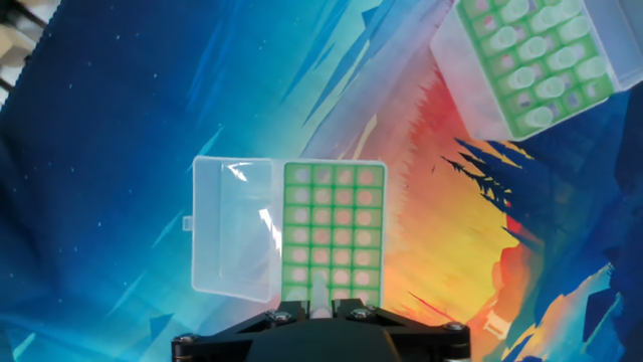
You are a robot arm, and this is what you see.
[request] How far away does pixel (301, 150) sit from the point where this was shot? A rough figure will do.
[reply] Along the camera's viewing axis, pixel (301, 150) is 51 cm out.
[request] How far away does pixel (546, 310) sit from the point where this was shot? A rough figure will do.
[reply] Along the camera's viewing axis, pixel (546, 310) is 52 cm out.
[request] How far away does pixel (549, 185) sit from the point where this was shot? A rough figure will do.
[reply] Along the camera's viewing axis, pixel (549, 185) is 51 cm out.
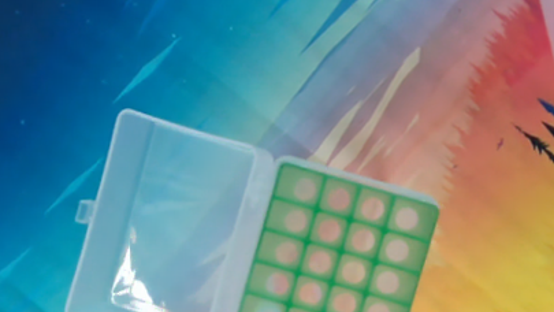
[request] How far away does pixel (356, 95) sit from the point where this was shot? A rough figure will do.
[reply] Along the camera's viewing axis, pixel (356, 95) is 45 cm out.
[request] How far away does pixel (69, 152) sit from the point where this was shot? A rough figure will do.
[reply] Along the camera's viewing axis, pixel (69, 152) is 45 cm out.
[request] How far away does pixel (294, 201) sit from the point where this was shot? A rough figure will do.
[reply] Along the camera's viewing axis, pixel (294, 201) is 32 cm out.
